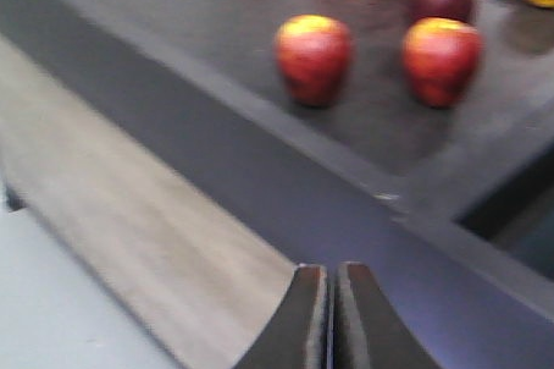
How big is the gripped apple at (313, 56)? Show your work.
True span ~ 8.8 cm
Edge pixels: (313, 15), (313, 106)
Span in pixels = 106 - 15 = 91 px
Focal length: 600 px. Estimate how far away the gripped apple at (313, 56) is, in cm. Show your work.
Distance from the camera = focal length * true span / span in pixels = 600 * 8.8 / 91 = 58.0 cm
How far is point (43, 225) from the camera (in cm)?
142.8
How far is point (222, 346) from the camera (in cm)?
84.5
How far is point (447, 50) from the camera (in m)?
0.571
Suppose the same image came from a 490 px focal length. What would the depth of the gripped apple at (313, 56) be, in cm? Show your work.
Distance from the camera = focal length * true span / span in pixels = 490 * 8.8 / 91 = 47.4 cm
